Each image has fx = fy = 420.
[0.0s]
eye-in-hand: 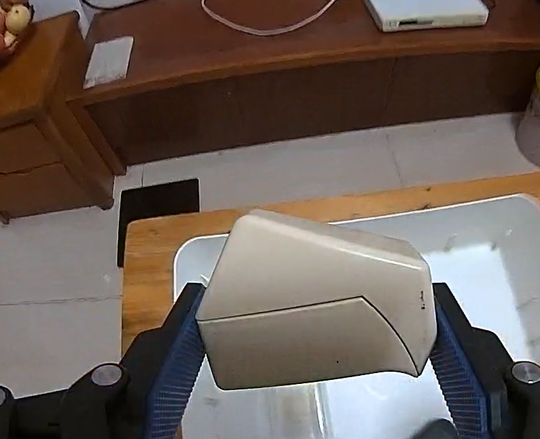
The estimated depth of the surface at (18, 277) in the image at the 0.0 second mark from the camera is 1145 millimetres.
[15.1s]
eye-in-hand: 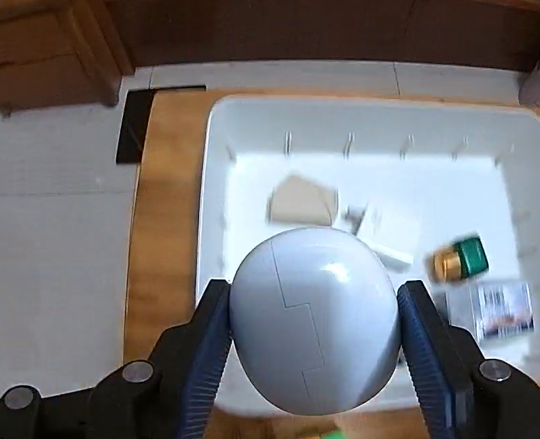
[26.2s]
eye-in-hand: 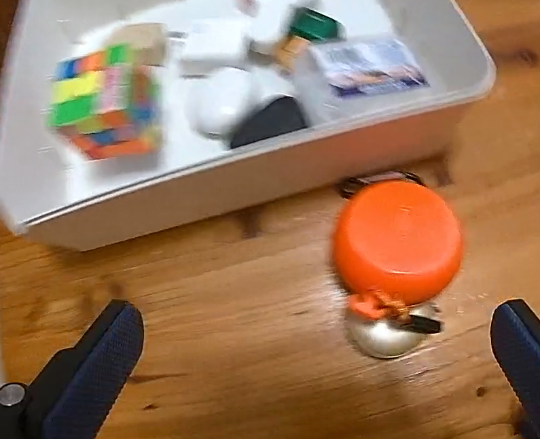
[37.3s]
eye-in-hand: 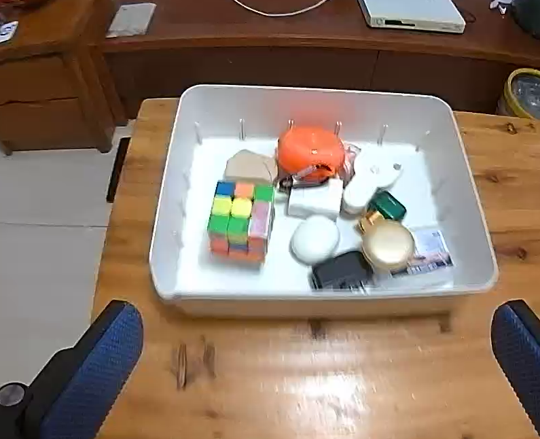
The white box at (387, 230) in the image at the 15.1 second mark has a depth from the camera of 354 millimetres.
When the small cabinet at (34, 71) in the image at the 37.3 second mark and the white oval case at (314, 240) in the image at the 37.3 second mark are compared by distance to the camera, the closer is the white oval case.
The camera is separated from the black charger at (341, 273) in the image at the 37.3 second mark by 403 millimetres.
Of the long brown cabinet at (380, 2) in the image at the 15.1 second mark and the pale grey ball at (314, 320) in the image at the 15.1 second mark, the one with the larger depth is the long brown cabinet.
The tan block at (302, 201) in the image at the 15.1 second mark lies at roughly 366 millimetres from the camera.
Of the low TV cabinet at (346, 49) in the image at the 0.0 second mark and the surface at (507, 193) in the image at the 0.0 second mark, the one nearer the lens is the surface at (507, 193) in the image at the 0.0 second mark.
